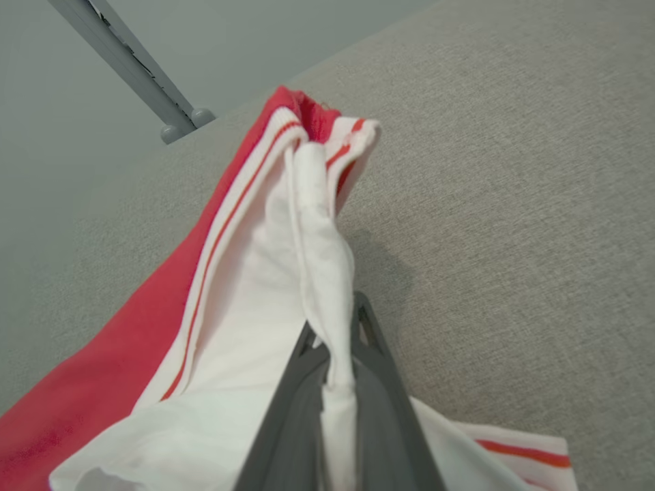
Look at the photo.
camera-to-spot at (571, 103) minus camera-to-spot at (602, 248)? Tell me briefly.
The gap is 46 millimeters.
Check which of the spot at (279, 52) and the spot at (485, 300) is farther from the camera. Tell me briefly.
My answer is the spot at (279, 52).
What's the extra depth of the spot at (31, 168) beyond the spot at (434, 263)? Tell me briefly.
478 millimeters.
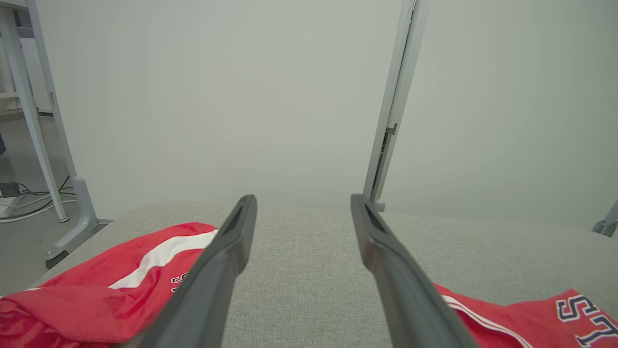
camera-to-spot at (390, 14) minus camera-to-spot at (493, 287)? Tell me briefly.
The gap is 304 millimeters.
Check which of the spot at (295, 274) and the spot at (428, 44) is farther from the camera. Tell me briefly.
My answer is the spot at (428, 44).
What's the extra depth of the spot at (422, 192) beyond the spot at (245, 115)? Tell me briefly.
117 millimeters.
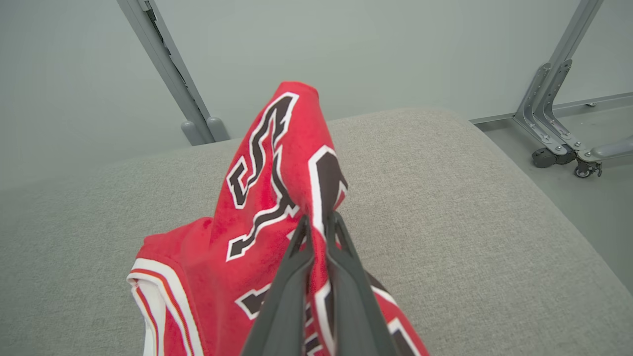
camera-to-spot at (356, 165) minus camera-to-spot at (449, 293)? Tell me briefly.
The gap is 99 millimeters.
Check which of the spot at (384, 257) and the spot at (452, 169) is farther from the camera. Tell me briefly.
My answer is the spot at (452, 169).
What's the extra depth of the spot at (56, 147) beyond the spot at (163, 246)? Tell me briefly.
441 millimeters.
